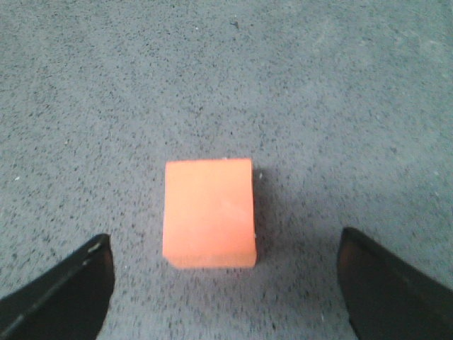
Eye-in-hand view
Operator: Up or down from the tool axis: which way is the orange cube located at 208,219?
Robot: It's down in the gripper's frame.
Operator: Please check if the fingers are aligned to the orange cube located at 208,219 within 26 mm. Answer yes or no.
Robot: No
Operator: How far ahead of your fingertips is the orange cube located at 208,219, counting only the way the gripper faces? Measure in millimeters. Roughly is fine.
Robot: Around 96 mm to go.
